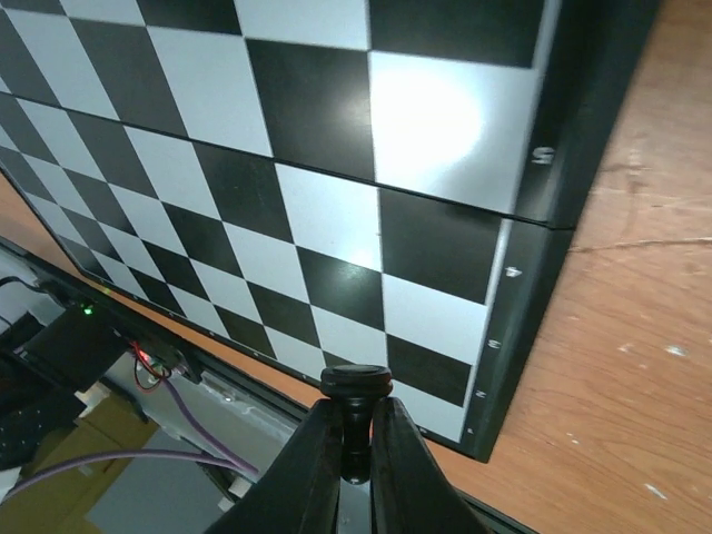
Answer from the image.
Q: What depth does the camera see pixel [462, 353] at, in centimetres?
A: About 14.1 centimetres
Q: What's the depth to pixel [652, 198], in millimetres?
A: About 95 millimetres
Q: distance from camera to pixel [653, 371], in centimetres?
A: About 12.9 centimetres
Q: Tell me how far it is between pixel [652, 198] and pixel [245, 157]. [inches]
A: About 4.1 inches
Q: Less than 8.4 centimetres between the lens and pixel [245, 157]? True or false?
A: False
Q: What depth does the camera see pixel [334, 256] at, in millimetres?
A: About 138 millimetres
